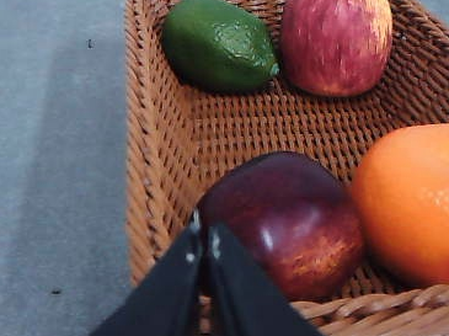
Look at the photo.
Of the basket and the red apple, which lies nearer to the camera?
The basket

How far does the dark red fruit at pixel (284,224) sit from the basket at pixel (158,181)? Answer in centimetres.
5.2 centimeters

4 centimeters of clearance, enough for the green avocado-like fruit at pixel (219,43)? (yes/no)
No

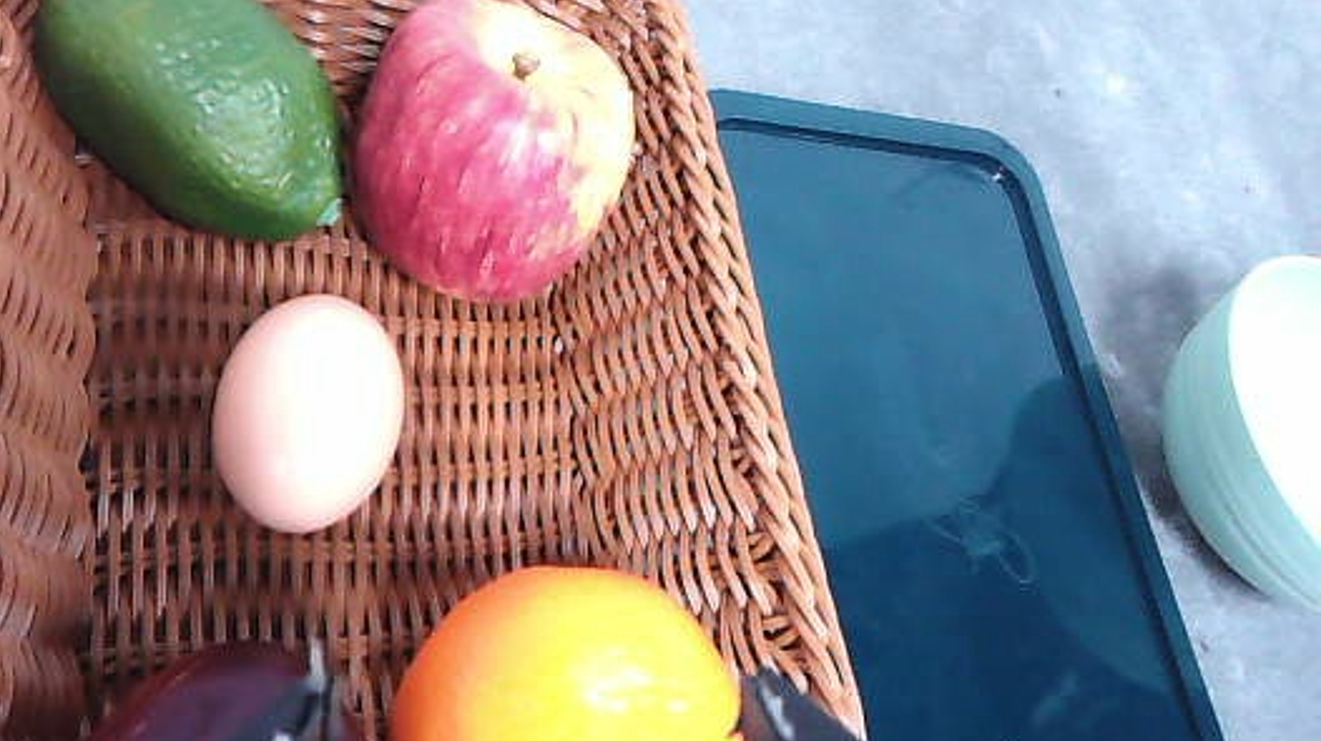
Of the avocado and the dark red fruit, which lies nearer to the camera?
The dark red fruit

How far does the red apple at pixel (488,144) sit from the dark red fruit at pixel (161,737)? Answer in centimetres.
14.9 centimeters

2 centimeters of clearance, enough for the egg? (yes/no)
No

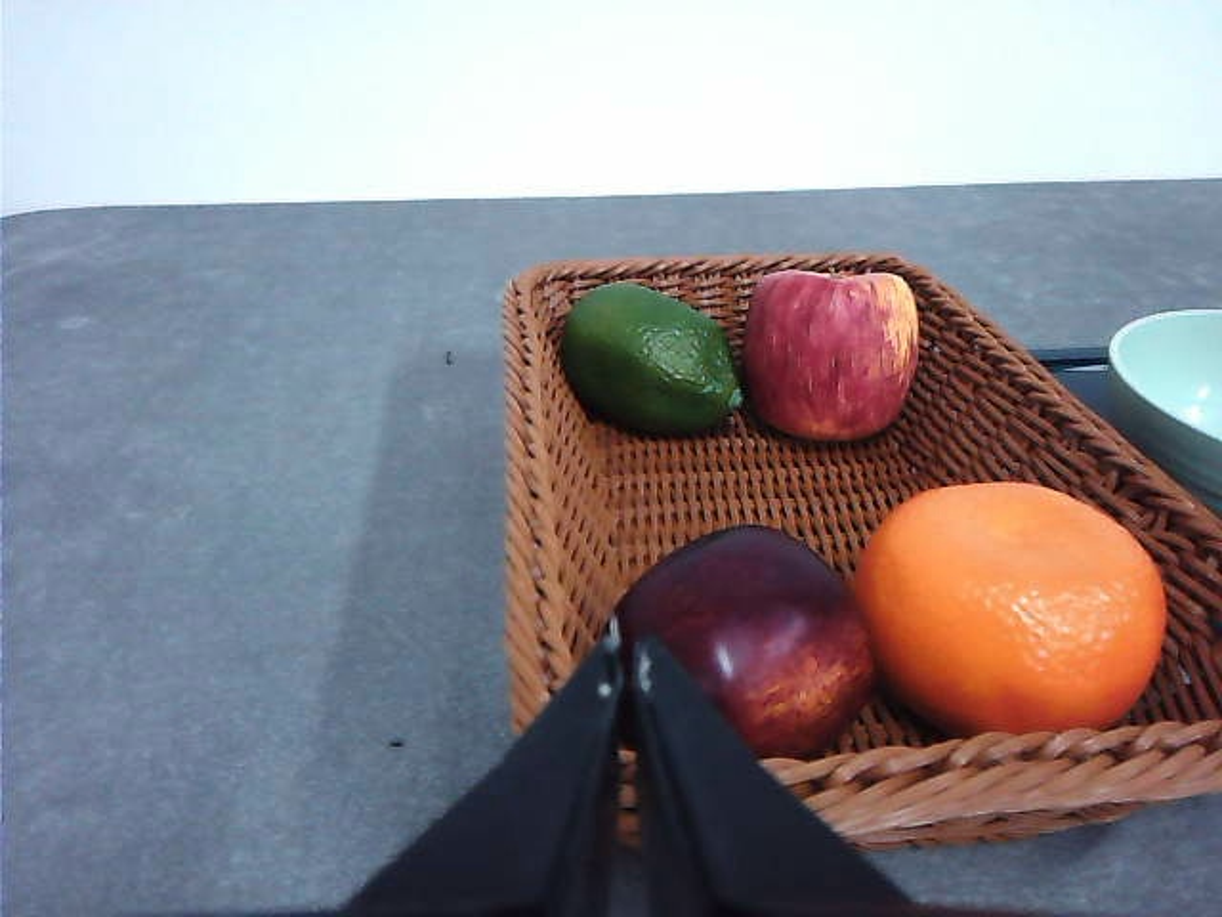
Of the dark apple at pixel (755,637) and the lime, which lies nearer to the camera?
The dark apple

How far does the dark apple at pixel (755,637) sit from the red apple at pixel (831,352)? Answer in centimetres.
16.4 centimeters

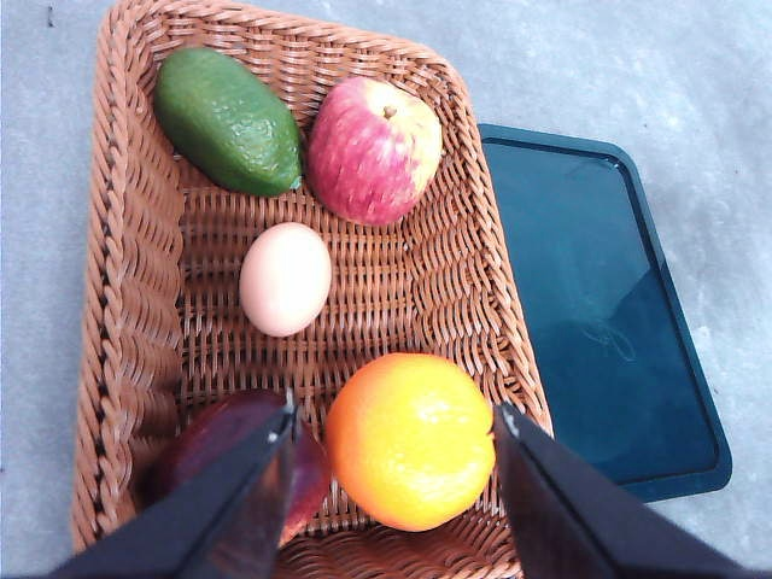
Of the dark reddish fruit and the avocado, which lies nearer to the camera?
The dark reddish fruit

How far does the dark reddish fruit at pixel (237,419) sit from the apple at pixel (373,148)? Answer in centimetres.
14.2 centimeters

